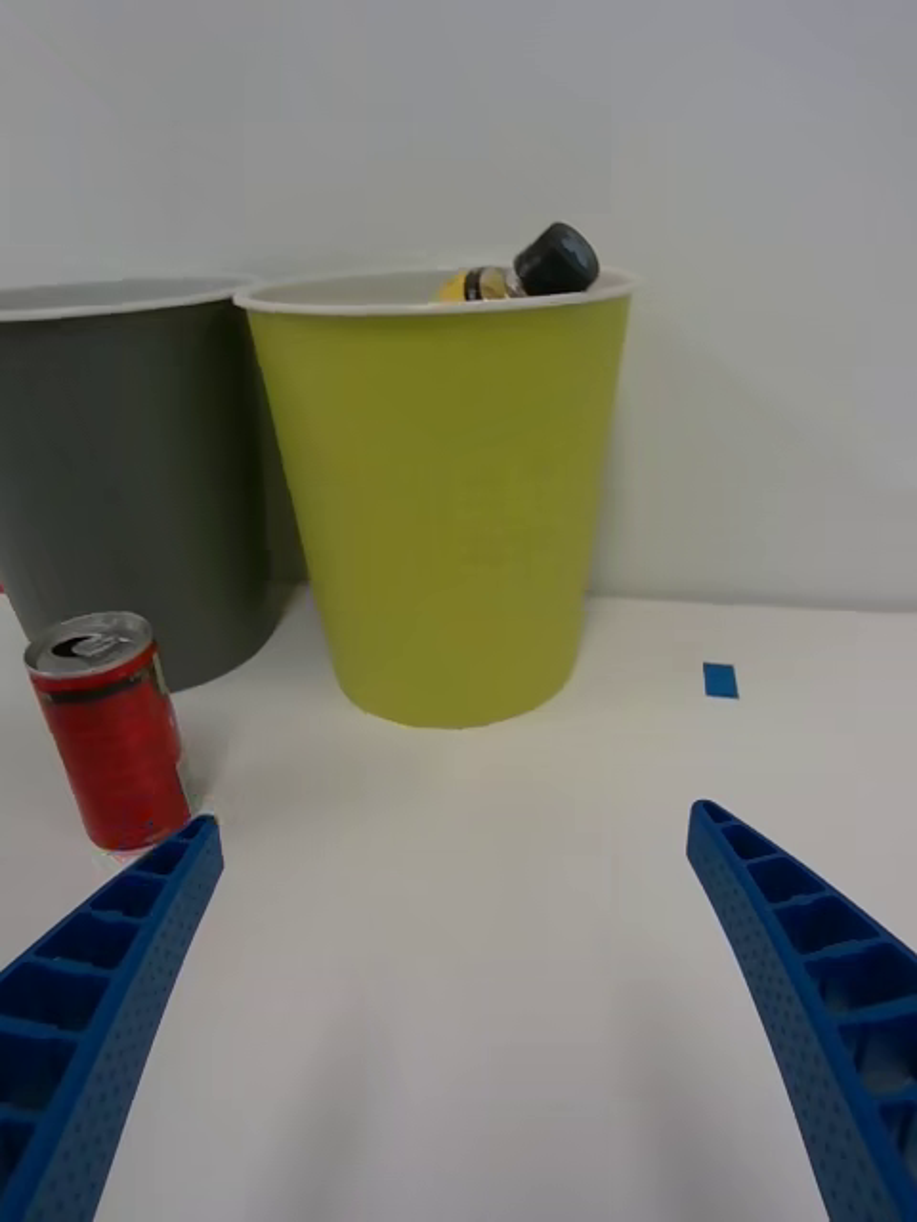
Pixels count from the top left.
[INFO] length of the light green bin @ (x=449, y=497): 28.0 centimetres.
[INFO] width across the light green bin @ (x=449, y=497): 16.7 centimetres.
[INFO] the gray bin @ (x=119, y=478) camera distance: 39.2 centimetres.
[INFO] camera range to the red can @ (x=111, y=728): 31.8 centimetres.
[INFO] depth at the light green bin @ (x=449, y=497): 35.2 centimetres.
